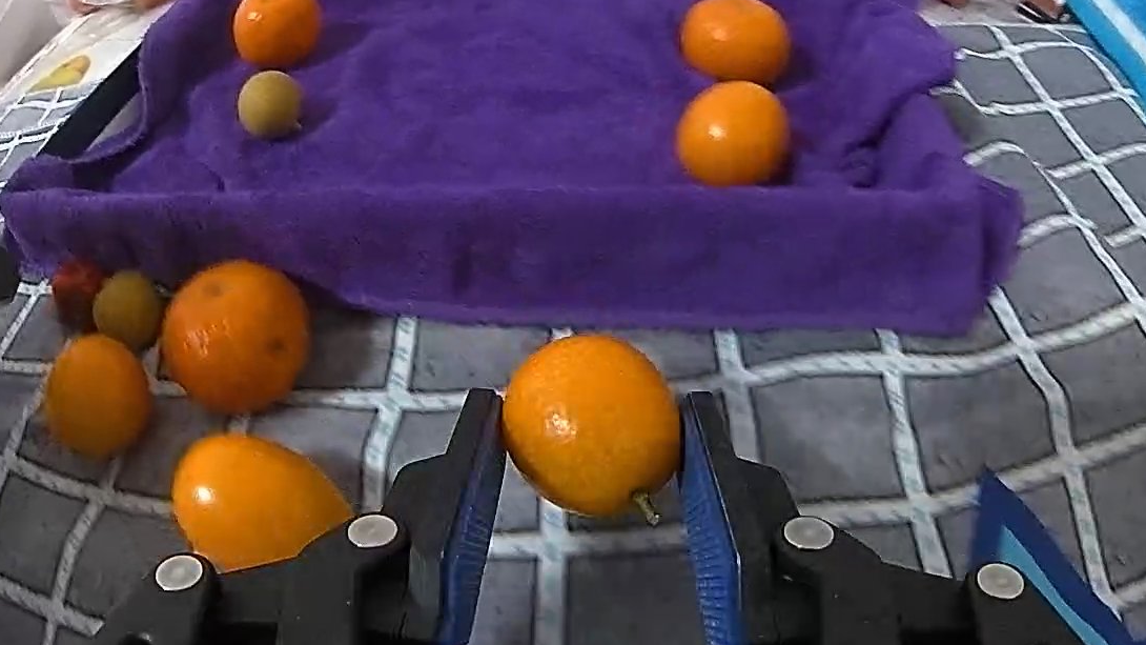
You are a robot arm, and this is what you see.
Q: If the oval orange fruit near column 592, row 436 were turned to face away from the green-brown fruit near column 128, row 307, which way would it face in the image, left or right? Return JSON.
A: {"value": "right"}
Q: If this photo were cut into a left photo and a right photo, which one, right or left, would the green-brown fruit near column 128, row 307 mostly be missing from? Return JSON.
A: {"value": "right"}
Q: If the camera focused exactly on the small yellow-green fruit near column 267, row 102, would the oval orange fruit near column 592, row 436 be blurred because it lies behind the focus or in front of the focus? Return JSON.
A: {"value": "in front of the focus"}
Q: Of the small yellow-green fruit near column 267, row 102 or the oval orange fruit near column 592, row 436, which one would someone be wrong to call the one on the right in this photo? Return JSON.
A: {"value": "the small yellow-green fruit"}
